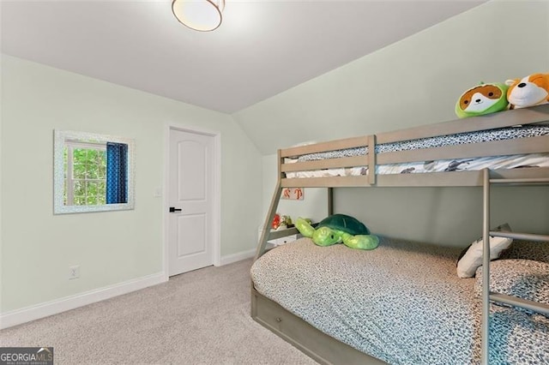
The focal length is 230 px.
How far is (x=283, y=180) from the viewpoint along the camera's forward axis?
2.24 metres

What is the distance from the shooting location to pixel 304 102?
9.03 feet

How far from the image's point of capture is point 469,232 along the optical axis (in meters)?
2.12

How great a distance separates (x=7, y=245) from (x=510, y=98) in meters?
3.71

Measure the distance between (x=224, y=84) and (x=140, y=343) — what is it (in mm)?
2536

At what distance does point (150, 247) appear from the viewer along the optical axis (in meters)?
2.82

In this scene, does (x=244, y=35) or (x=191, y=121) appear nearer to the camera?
(x=244, y=35)

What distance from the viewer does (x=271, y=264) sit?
75.4 inches

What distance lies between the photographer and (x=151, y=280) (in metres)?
2.80

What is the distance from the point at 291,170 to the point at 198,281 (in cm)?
194

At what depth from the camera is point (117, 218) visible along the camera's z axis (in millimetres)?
2578

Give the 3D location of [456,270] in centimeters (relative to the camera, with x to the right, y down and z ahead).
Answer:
(120, 58, 150)

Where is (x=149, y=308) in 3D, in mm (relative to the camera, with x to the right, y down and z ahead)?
(-1239, 1256, 2258)

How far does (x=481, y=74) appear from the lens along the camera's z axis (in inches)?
67.1

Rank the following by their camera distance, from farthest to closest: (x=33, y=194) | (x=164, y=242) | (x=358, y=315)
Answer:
(x=164, y=242) → (x=33, y=194) → (x=358, y=315)

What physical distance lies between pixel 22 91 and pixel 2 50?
323 mm

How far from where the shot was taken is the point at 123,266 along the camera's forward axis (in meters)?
2.61

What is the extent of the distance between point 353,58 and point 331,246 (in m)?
1.73

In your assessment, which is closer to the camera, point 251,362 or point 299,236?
point 251,362

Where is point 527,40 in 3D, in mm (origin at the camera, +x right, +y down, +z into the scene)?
(1637, -920, 1475)

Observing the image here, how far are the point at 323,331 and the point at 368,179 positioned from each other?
1.07 metres

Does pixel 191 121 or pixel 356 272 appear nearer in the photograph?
pixel 356 272

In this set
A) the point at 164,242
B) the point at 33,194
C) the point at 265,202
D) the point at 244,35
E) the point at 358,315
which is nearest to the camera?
the point at 358,315
